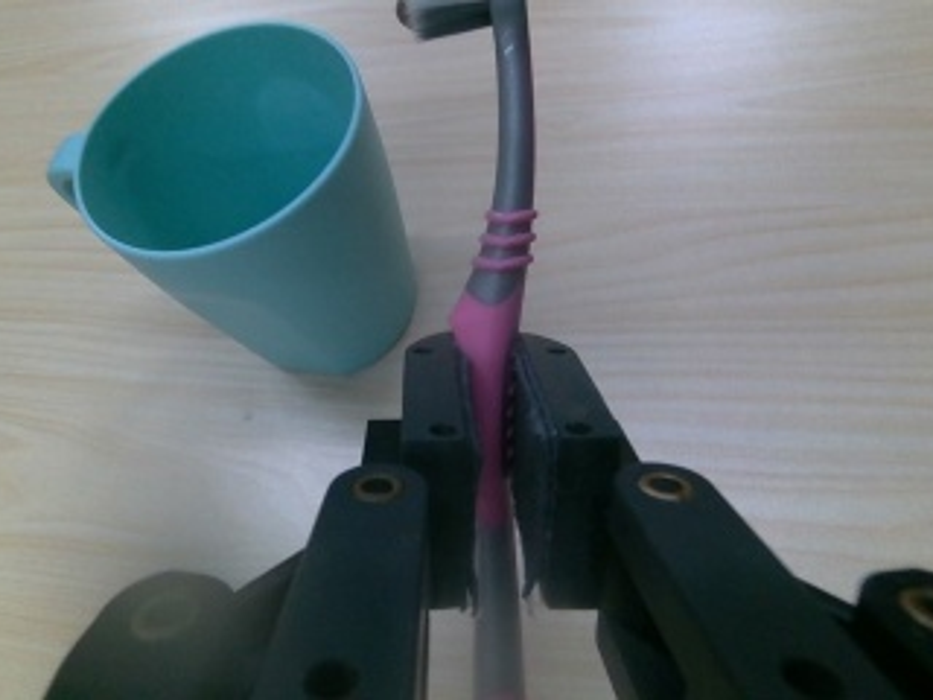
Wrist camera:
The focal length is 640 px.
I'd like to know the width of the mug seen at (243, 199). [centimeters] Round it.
7

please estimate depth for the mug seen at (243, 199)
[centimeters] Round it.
24

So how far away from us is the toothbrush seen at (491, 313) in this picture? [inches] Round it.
4

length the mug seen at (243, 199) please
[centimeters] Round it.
12

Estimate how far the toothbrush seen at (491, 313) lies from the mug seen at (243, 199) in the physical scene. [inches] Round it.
7

